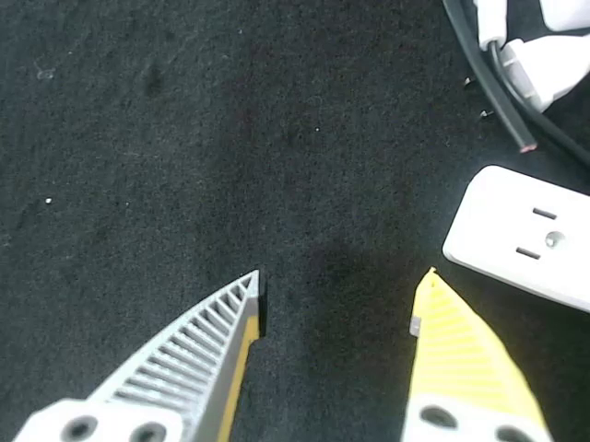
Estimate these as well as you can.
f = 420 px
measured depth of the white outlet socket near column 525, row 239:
11.3cm
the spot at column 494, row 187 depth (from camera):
11.7cm
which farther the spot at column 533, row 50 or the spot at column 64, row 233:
The spot at column 64, row 233
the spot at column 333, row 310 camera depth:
13.6cm
